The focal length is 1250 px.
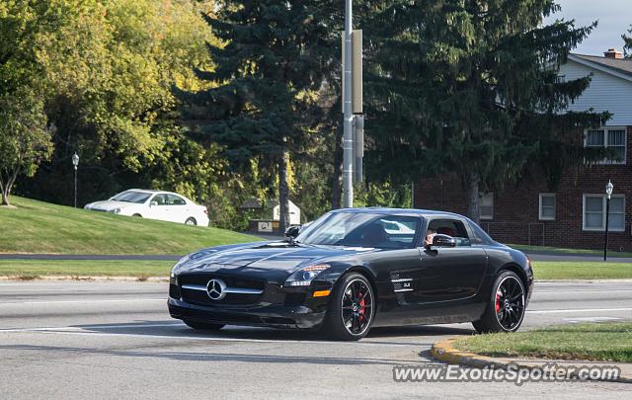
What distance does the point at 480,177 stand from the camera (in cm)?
5484

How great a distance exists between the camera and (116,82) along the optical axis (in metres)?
62.8

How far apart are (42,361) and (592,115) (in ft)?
157

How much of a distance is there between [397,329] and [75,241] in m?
24.2

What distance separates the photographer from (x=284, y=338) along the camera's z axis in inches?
514

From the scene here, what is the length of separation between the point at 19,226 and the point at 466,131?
2144cm

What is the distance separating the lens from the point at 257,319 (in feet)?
41.3

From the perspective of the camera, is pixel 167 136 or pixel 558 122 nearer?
pixel 558 122

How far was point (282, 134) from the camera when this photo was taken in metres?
59.4

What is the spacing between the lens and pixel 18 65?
56750 mm

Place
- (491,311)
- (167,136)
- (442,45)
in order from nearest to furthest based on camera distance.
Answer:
(491,311) < (442,45) < (167,136)

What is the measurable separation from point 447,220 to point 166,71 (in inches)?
2069

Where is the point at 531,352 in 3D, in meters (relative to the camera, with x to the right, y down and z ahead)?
(1.93, 1.36, 11.18)

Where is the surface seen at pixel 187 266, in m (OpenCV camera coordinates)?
(-1.36, 0.70, 13.21)

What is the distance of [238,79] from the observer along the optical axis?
59.2 meters

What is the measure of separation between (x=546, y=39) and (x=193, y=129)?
1797 centimetres

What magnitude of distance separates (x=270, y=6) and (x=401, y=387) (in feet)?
168

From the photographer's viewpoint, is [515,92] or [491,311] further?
[515,92]

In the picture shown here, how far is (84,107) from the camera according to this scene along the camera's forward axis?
62188 mm

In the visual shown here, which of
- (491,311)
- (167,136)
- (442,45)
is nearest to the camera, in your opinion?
(491,311)

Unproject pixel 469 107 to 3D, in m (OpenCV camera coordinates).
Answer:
(6.54, -3.95, 53.25)

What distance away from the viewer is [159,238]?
1571 inches
